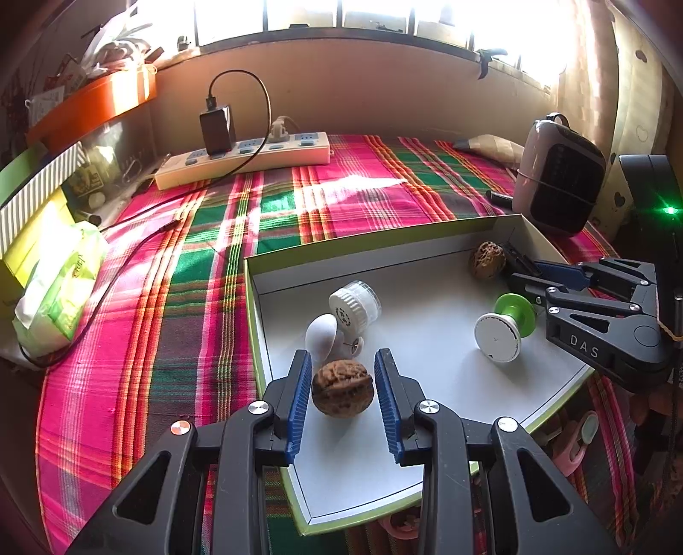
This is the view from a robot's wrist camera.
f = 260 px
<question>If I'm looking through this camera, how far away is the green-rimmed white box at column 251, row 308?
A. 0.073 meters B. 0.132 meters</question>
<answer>B</answer>
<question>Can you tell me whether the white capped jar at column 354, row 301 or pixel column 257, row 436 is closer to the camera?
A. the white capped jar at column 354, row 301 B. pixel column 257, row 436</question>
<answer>B</answer>
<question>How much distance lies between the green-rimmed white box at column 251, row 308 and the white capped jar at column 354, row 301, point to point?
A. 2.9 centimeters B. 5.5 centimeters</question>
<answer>B</answer>
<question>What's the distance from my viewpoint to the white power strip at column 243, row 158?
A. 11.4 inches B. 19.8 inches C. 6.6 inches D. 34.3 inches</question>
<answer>A</answer>
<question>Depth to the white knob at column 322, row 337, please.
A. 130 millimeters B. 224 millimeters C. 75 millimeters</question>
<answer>A</answer>
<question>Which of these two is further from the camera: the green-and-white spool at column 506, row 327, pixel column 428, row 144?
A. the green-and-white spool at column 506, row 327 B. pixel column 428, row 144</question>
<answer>B</answer>
